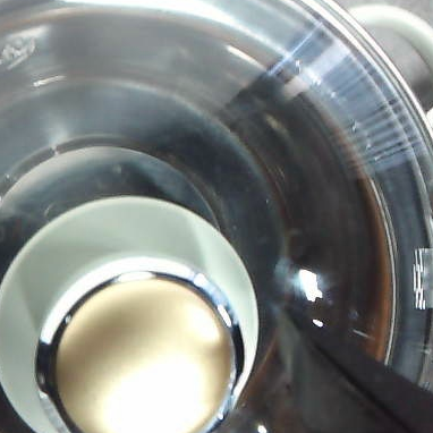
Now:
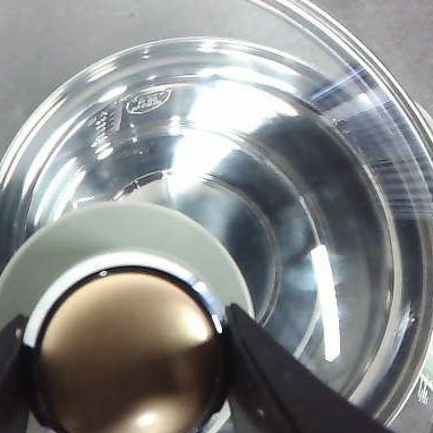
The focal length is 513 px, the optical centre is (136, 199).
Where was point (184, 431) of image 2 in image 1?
moved
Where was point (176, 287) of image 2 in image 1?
moved
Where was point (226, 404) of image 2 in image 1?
on the gripper
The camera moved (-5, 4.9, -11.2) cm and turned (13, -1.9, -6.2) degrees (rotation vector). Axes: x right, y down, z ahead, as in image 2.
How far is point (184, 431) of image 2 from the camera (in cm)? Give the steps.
In image 1: it moved, so can't triangulate
Depth ≈ 10.7 cm
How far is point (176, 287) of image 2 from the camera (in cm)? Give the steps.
In image 1: it moved, so can't triangulate
Depth ≈ 11.0 cm
